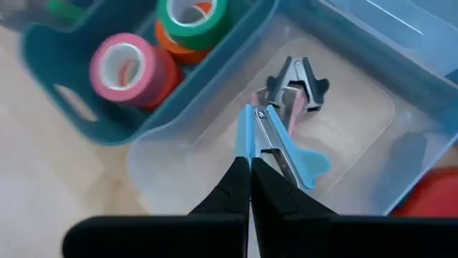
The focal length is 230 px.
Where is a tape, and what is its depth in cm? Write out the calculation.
Pixel: (197, 34)
Endpoints: (163, 25), (230, 25)
Size in the image = 230 - 163 = 67 px
True size ≈ 5.9 cm
Depth = focal length · true size / size in the image = 230 · 5.9 / 67 = 20.3 cm
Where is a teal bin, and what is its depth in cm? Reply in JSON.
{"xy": [58, 50], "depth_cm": 21.3}
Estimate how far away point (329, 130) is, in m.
0.209
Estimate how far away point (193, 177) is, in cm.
22.7
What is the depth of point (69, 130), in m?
0.262
